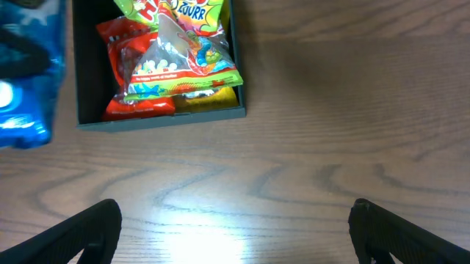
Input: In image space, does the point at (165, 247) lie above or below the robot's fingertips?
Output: below
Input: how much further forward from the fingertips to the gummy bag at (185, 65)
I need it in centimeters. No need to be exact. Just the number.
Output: 19
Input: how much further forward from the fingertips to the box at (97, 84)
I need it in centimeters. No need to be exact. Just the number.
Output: 25
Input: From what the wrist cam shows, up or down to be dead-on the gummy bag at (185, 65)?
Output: up
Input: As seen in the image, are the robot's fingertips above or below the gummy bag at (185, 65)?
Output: below
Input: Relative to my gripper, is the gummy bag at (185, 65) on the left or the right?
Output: left
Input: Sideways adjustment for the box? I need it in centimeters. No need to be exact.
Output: left: 19
